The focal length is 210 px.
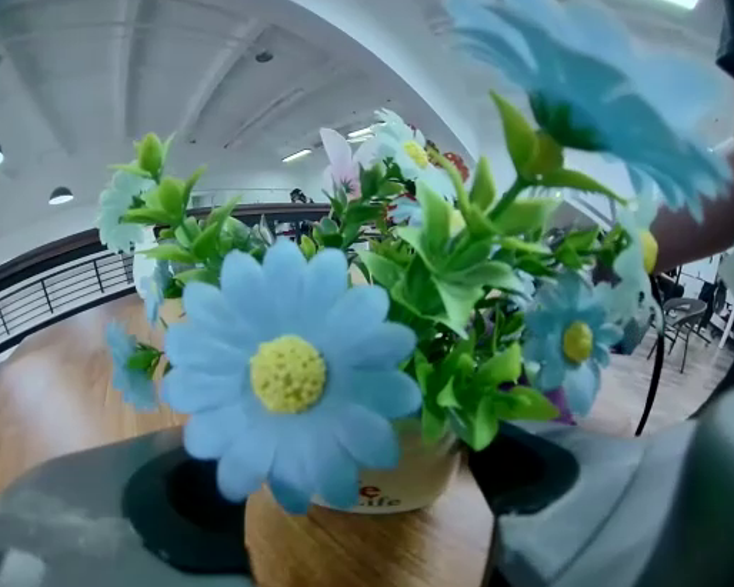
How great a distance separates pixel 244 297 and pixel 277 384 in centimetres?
3.0

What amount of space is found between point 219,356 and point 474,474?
122 mm

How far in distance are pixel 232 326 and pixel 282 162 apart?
6.809m

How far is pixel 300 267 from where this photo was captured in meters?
0.067

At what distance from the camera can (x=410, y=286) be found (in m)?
0.083

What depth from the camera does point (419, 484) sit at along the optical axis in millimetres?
77

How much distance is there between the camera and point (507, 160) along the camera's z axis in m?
3.423

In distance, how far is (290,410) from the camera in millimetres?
58

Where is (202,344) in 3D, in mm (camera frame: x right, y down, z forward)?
(-53, 16, 58)

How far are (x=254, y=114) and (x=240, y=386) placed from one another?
547.3 centimetres

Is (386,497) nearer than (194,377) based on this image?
No

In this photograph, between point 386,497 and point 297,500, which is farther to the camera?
point 386,497

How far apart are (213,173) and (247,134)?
1267 millimetres

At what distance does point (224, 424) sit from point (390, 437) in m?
0.051

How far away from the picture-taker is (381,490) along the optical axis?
77mm

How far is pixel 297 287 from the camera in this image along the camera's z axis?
6.6 centimetres

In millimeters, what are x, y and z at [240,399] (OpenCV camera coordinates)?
(-40, 33, 57)

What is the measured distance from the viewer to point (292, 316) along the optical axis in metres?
0.064

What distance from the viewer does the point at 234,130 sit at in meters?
3.820

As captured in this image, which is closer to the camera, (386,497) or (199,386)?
(199,386)

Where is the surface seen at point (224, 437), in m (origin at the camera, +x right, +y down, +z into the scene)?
(-0.044, 0.045, 0.051)
